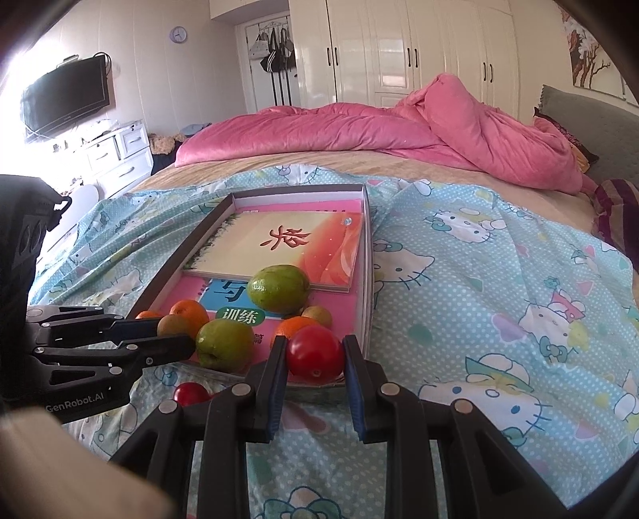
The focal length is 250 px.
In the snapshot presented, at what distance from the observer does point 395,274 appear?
0.778ft

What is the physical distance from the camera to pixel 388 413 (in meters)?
0.07

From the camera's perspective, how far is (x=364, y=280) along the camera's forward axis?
22.0 cm

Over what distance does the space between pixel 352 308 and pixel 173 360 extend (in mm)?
150

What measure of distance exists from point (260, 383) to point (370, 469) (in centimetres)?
9.5

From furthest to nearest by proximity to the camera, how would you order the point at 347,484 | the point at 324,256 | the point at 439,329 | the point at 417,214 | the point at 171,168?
the point at 171,168, the point at 417,214, the point at 324,256, the point at 439,329, the point at 347,484

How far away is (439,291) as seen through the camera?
20.7 centimetres

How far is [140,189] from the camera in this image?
66.2 centimetres

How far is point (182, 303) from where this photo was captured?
193 mm

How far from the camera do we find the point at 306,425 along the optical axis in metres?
0.14

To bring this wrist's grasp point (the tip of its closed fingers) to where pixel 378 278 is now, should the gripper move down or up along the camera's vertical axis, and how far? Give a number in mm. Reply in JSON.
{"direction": "up", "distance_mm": 38}

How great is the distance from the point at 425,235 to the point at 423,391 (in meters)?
0.20

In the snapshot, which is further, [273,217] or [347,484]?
[273,217]

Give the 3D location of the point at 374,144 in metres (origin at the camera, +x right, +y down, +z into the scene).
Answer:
(0.164, -0.389, 0.613)

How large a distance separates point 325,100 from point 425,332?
109.81 inches

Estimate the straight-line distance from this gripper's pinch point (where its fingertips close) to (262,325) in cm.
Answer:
9.2

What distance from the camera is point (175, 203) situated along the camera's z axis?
1.566 feet

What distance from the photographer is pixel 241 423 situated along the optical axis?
0.06 metres

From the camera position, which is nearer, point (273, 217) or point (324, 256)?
point (324, 256)

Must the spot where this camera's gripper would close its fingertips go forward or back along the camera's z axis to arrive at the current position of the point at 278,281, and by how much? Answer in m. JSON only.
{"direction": "forward", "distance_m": 0.067}

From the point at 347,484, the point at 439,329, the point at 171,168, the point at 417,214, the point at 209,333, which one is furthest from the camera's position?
the point at 171,168

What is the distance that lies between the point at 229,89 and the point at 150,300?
10.845 ft

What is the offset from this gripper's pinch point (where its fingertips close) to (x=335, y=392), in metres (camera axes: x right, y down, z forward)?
(0.010, 0.031, 0.007)

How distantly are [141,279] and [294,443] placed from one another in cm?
31.2

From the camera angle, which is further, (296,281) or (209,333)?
(296,281)

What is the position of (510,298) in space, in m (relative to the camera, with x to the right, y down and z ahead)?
(0.198, 0.019, 0.193)

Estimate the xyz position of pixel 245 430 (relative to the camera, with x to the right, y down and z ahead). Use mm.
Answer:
(-22, 47, 63)
